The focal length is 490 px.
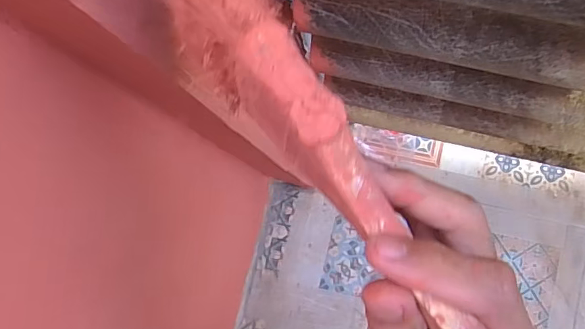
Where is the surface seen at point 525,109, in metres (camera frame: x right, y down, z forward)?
(0.186, -0.045, 0.367)

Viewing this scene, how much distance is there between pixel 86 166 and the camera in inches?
10.73

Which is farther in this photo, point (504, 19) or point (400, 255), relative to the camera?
point (504, 19)

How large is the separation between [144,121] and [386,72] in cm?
18.7

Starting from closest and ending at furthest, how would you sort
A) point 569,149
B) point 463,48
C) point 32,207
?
point 32,207, point 463,48, point 569,149

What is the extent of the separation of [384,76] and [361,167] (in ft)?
0.81

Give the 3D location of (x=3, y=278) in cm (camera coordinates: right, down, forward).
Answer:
(-12.7, 5.2, 24.4)

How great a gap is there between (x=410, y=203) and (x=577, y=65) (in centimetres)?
19.5

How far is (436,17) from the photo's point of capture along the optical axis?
0.985 feet

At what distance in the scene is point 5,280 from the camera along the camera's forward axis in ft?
0.80

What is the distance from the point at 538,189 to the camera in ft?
1.81

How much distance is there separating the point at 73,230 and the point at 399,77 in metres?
0.25

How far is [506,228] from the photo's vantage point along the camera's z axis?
553 mm

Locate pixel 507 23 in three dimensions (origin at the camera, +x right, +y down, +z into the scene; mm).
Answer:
(133, -87, 286)

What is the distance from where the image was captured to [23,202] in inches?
9.66

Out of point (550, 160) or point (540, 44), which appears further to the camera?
point (550, 160)

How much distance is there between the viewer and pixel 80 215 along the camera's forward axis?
276 mm

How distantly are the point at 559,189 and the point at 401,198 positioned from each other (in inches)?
18.37

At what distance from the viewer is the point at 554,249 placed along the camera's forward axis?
53.5 cm

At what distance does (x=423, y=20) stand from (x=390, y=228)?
18.7 centimetres

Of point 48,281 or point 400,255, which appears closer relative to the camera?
point 400,255

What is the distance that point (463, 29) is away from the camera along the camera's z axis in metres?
0.30

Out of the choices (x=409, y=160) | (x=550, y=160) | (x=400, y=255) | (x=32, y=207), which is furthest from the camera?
(x=409, y=160)
